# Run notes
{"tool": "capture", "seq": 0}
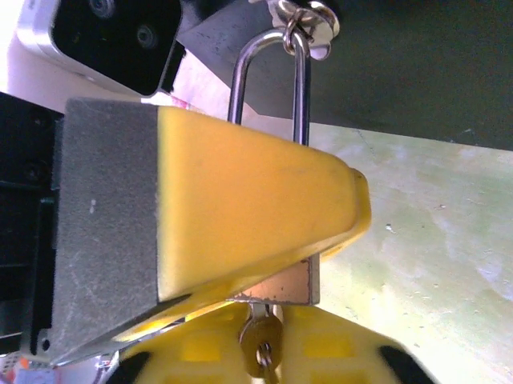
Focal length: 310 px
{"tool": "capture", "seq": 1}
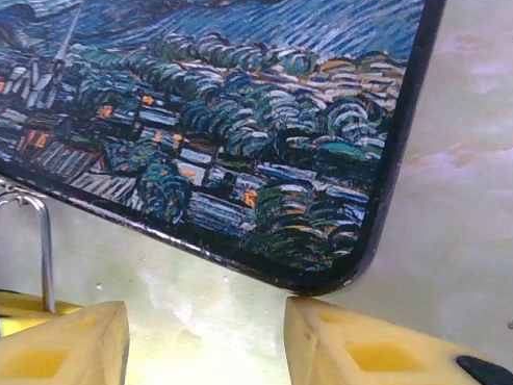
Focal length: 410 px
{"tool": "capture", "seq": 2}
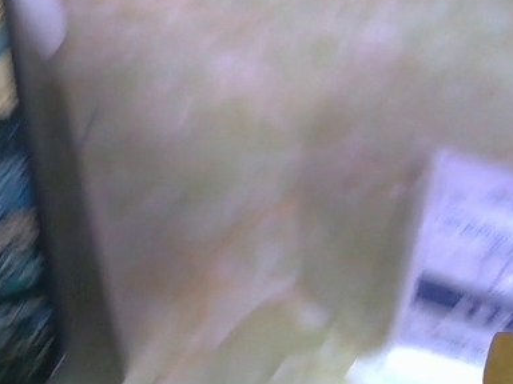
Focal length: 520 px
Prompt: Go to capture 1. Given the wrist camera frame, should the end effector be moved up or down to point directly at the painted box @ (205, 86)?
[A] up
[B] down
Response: [A] up

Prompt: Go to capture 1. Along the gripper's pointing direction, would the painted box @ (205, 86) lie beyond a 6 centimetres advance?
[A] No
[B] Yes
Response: [A] No

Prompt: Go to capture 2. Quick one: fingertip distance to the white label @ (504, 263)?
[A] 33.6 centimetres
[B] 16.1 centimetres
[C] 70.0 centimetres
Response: [B] 16.1 centimetres

